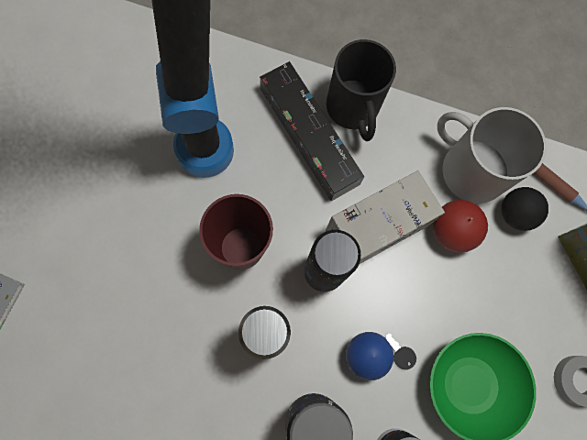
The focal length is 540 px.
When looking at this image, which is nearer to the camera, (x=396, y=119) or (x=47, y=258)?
(x=47, y=258)

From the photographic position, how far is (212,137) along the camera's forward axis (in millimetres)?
646

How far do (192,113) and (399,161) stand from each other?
0.315 metres

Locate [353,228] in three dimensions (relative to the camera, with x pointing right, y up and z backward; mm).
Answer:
(70, -10, -632)

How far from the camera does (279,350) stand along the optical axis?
21.30 inches

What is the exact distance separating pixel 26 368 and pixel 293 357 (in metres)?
0.323

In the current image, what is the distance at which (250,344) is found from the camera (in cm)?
54.0

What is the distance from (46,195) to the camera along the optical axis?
0.704 m

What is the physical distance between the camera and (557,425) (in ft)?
2.174

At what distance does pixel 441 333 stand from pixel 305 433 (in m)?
0.233

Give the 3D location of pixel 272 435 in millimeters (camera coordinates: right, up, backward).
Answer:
(-25, -259, -647)

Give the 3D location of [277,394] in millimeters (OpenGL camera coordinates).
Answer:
(-20, -213, -658)

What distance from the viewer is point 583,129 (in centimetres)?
144.9

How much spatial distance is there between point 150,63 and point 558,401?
69.4 centimetres

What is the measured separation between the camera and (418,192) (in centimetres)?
64.5

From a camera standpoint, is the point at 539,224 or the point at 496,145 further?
the point at 496,145

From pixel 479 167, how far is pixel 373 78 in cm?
19.5

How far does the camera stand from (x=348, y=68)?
72.0 cm

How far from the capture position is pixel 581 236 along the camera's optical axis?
672 mm

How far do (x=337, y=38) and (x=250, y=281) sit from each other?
39.23 inches

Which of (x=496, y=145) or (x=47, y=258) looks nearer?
(x=47, y=258)
